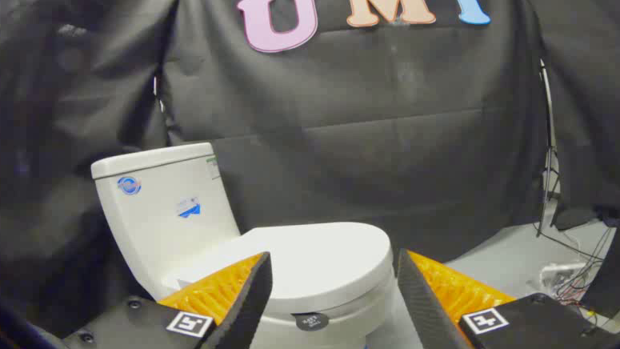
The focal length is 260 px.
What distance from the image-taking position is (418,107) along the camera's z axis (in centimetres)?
78.1

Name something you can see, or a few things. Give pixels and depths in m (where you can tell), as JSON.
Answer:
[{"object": "white toilet", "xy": [317, 266]}, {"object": "grey floor", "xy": [501, 266], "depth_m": 0.746}]

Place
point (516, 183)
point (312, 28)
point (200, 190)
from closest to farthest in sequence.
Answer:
point (200, 190) < point (312, 28) < point (516, 183)

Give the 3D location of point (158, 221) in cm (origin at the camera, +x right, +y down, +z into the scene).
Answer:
(-34.7, 12.7, 52.0)

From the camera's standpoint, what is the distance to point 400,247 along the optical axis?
913mm

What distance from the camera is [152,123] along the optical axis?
78.4 cm

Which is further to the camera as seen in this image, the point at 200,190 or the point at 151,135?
the point at 151,135

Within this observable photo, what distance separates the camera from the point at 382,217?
89.0 centimetres

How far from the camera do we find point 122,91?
0.639m

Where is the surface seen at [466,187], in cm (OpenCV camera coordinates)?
(56.4, 6.5, 83.1)

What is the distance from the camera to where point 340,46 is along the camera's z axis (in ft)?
2.533

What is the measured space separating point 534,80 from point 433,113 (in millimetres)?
536

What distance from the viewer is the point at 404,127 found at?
2.628 feet

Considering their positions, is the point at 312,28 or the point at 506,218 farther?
the point at 506,218

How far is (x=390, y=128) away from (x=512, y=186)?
23.64 inches

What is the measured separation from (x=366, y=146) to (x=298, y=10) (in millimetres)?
610

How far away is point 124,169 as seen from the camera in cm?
44.6

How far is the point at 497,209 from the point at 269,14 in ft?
4.056
